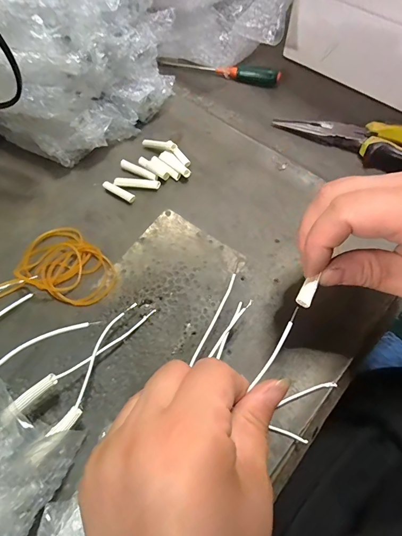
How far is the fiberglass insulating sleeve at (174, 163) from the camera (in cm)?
32.5
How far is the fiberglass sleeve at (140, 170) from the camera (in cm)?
32.3
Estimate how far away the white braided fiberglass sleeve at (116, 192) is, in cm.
31.4
